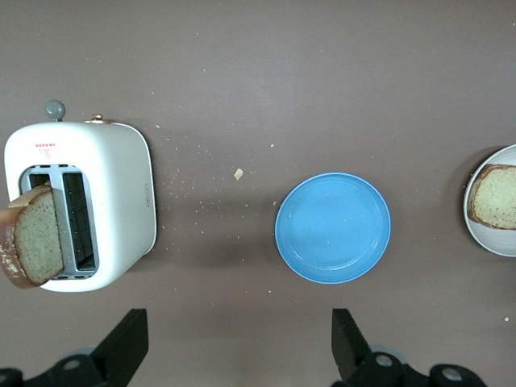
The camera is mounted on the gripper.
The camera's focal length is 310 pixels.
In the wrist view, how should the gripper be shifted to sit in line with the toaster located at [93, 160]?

Left: 0.194 metres and up: 0.087 metres.

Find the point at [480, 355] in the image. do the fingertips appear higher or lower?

Higher.

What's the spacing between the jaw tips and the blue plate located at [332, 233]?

About 0.416 metres.

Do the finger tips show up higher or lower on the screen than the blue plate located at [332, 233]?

Lower.

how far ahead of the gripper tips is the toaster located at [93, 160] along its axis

About 0.224 metres.

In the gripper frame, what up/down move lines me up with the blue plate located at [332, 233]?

Down: 0.037 metres.

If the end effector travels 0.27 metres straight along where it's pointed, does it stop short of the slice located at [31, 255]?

No.

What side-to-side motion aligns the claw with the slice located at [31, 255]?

Left: 0.247 metres.

